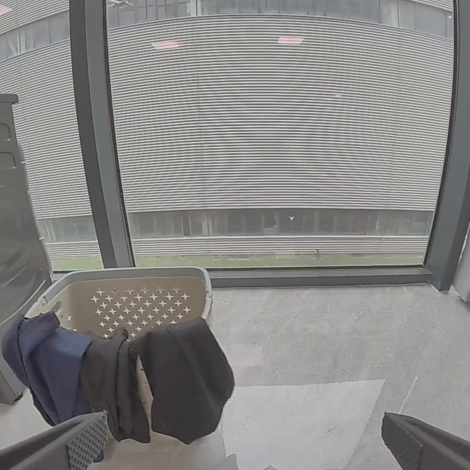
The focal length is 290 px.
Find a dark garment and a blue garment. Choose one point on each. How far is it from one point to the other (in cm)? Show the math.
Dark garment: pixel (185, 364), depth ≈ 47.2 cm
Blue garment: pixel (42, 352), depth ≈ 44.9 cm
Difference across the image ≈ 25.9 cm
Depth difference = 47.2 - 44.9 = 2.3 cm
Total distance = sqrt(difference across the image^2 + depth difference^2) = sqrt(25.9^2 + 2.3^2) = 26.0 cm
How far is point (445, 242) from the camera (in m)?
1.156
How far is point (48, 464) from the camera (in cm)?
6.2
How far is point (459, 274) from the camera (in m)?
1.126
